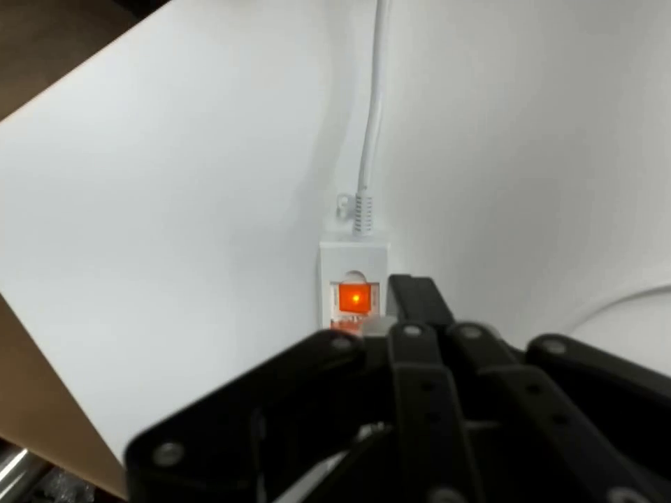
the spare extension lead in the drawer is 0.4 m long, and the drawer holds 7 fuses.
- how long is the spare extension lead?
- 0.4 m
- Along the viewing direction, how far away is the surface at (669, 397)? Measure in centimetres.
- 10.4cm
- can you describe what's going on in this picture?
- a black gripper is reaching over a white surface toward a white power strip with a glowing orange switch. a white cord runs up from the strip, and part of another white cable shows on the right. brown areas are visible past the edges of the surface on the left.
- Please tell me the depth of the lit switch at pixel (354, 297) as seen from the camera. Measure in centimetres.
- 34.1cm
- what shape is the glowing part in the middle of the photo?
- it's roughly square.
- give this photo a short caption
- gripper over a lit power strip
- The surface at (231, 41): more than 20cm from the lens or not? (yes/no)
- Yes
- Find the distance between the surface at (39, 443) and the camera. Measure in centimetres.
- 74.3cm
